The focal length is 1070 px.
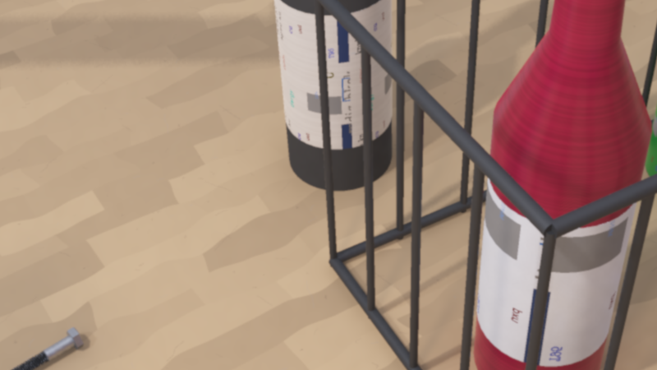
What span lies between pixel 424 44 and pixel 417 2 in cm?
6.1

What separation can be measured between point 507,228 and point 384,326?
0.15 meters

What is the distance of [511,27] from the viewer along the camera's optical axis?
89.6 centimetres

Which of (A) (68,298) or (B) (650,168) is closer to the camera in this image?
(A) (68,298)

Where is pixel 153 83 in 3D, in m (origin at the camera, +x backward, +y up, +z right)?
(-0.862, 0.082, -0.141)

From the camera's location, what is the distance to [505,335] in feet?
1.95

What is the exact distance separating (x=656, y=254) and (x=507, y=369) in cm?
16.0

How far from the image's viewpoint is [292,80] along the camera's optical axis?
0.71m

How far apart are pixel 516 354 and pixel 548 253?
0.17 meters

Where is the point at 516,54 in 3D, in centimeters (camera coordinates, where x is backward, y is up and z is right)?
(-86.9, 10.6, 15.3)

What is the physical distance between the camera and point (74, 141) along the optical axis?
81.5cm

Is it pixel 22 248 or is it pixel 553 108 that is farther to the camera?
pixel 22 248

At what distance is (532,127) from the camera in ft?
1.63

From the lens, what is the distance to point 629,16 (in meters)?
0.90

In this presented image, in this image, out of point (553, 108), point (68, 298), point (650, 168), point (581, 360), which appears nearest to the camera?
point (553, 108)

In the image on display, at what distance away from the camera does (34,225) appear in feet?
2.46

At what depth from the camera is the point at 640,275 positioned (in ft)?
2.27
